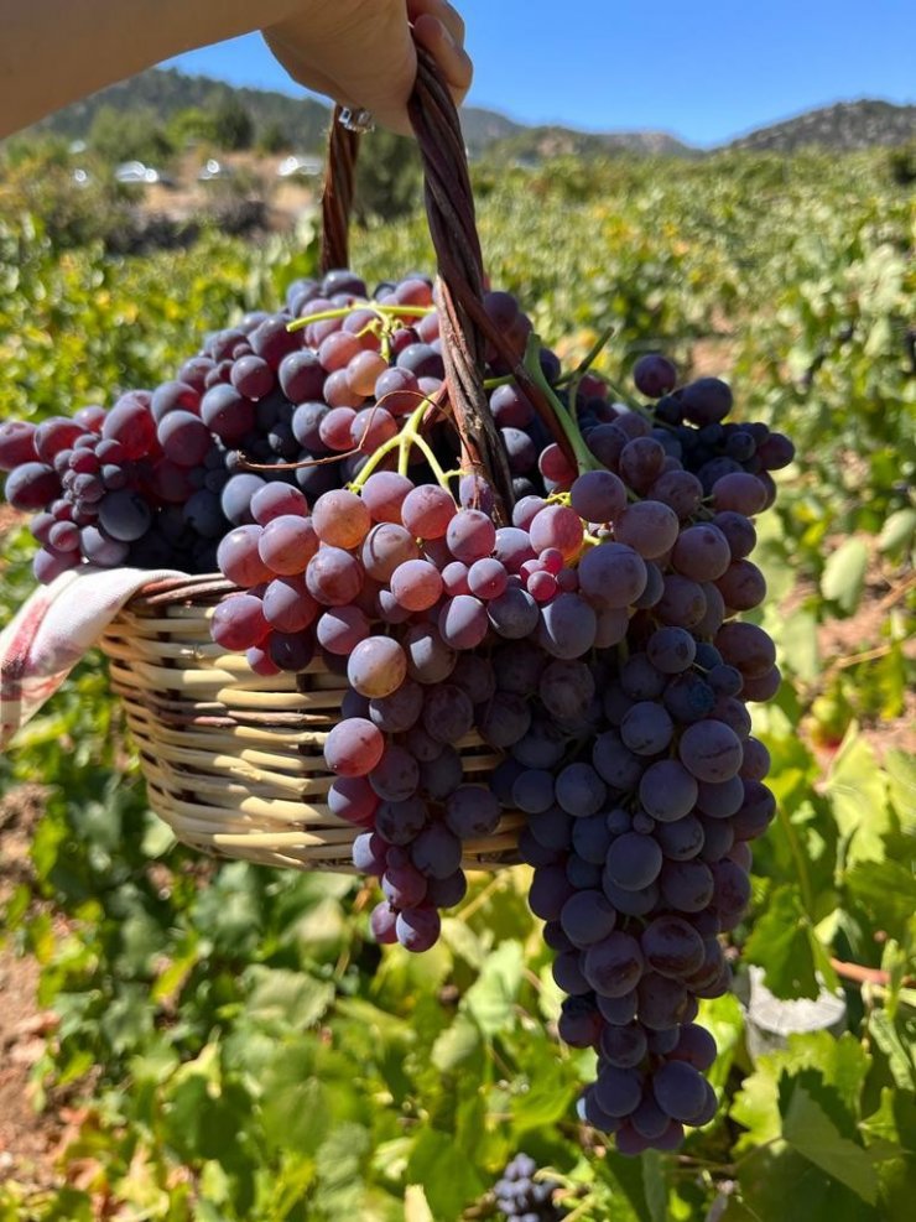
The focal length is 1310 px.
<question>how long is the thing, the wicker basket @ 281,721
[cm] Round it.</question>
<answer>32</answer>
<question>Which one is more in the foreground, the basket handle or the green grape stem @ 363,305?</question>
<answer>basket handle</answer>
